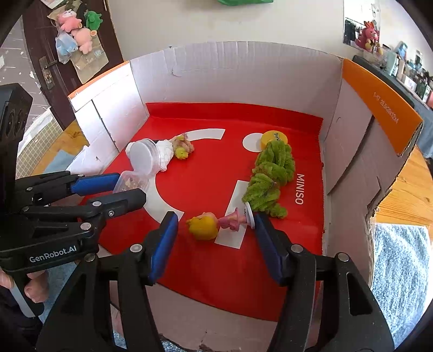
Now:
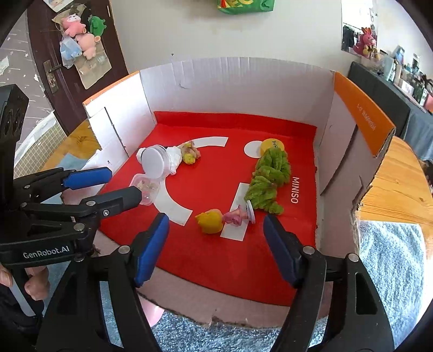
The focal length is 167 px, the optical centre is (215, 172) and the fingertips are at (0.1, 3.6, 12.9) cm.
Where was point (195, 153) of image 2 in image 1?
[188, 147]
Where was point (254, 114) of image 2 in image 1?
[253, 104]
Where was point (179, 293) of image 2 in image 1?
[166, 310]
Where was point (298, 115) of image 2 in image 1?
[301, 105]
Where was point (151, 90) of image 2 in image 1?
[142, 80]
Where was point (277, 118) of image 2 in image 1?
[279, 108]
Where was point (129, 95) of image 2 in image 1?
[118, 86]
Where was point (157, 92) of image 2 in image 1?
[148, 82]
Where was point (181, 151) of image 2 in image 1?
[172, 145]
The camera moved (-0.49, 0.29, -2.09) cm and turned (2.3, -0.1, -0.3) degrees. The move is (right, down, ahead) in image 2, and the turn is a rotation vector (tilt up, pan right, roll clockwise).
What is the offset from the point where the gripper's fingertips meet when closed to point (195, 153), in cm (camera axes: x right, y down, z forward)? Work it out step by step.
In image 1: (188, 147)
Lens distortion: small
With the camera's turn undone = (188, 147) rotated by (-2.3, 0.1, 0.3) degrees = (189, 154)
Parallax in x = 189 - 195 = -6 px, too small to triangulate
Depth ≈ 20.4 cm
Right of the camera = (x - centre x) · depth / focal length = (195 - 215) · 20.4 / 167 = -2.4 cm
Down from the camera = (y - centre y) · depth / focal length = (153 - 172) · 20.4 / 167 = -2.3 cm
Offset = (right, down, depth) - fingertips = (-2.4, -2.3, 20.4) - (0.1, 3.6, 12.9) = (-2.5, -5.9, 7.5) cm
Would closing now pinch that exact spot? no
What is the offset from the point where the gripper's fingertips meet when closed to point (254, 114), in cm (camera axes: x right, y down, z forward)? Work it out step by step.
In image 1: (253, 104)
Lens distortion: small
With the camera's turn undone = (253, 104) rotated by (-2.3, 0.1, 0.3) degrees = (253, 112)
Parallax in y = 112 - 114 = -2 px, too small to triangulate
Depth ≈ 21.4 cm
Right of the camera ≈ 5.3 cm
Down from the camera ≈ -7.9 cm
Offset = (right, down, depth) - fingertips = (5.3, -7.9, 21.4) - (0.1, 3.6, 12.9) = (5.2, -11.5, 8.5) cm
Would closing now pinch that exact spot? no
